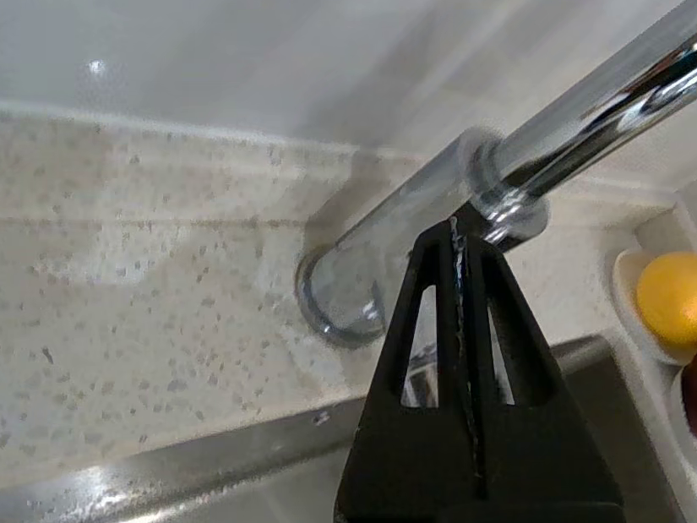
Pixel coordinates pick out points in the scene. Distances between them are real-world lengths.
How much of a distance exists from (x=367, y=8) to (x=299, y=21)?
2.6cm

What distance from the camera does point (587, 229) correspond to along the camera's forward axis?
0.469 meters

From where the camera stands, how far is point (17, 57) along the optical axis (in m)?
0.180

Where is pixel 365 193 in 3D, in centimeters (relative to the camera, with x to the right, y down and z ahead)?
(0.9, -3.5, 27.9)

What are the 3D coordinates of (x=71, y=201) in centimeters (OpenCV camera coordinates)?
(-10.4, -2.3, 21.7)

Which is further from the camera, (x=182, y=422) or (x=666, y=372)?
(x=666, y=372)

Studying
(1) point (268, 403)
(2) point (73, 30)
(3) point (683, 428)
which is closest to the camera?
(2) point (73, 30)

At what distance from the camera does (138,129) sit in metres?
0.217

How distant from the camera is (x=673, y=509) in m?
0.393

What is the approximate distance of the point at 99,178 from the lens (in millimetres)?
216

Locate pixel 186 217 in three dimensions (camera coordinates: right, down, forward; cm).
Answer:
(-7.0, -1.9, 24.8)

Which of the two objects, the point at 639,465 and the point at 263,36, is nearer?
the point at 263,36

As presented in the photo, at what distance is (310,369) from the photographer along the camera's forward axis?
0.258 meters

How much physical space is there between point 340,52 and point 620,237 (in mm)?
386

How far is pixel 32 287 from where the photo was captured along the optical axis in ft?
0.682

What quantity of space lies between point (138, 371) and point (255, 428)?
0.179 feet

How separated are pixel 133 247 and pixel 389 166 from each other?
0.127 meters

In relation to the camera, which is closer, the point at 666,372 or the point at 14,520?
the point at 14,520

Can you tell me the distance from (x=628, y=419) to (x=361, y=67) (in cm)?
36.0

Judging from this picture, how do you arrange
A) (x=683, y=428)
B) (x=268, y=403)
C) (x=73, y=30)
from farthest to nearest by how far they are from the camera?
(x=683, y=428), (x=268, y=403), (x=73, y=30)

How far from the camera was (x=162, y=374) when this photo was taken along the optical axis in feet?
0.722

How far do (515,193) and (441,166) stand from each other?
0.029 m

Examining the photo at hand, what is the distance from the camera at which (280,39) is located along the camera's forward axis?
20.4 centimetres
